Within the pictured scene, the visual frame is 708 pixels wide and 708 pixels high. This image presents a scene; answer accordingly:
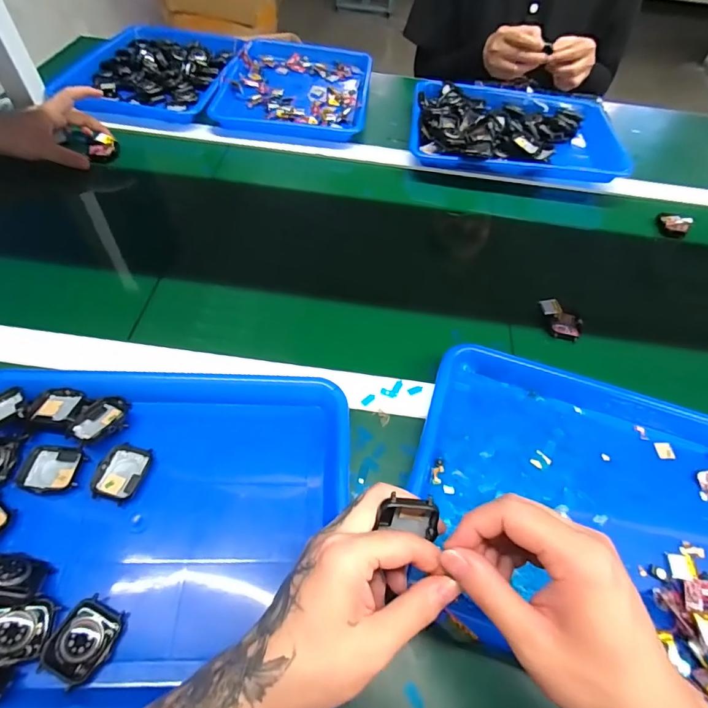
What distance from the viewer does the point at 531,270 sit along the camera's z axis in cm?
156.8

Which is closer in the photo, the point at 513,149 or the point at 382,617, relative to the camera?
the point at 382,617

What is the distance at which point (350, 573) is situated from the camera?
0.735 feet

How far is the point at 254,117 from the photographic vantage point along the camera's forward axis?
27.59 inches

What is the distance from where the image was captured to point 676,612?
32.9 centimetres

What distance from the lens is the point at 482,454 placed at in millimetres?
395

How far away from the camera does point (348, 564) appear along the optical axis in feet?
0.74

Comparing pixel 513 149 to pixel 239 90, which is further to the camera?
pixel 239 90

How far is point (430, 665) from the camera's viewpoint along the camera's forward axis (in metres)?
0.31

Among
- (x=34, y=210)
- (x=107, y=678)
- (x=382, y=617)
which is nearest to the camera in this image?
(x=382, y=617)

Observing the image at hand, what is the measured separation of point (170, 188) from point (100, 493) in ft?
2.86

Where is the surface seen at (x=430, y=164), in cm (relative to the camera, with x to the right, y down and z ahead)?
(11.5, -28.5, 64.9)

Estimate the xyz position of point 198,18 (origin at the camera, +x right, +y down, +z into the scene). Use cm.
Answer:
(-55.8, -120.5, 154.8)

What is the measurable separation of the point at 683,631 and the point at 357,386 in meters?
0.32

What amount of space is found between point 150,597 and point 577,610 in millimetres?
286

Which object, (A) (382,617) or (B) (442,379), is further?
(B) (442,379)

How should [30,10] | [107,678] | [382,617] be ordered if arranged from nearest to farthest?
1. [382,617]
2. [107,678]
3. [30,10]

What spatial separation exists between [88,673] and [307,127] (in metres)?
0.71

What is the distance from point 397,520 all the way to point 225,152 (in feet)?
2.04

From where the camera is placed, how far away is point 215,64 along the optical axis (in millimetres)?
792

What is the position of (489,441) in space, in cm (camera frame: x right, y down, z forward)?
(12.7, 8.2, 40.3)

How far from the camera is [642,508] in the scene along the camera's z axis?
37.8 cm

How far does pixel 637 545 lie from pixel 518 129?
0.59 m
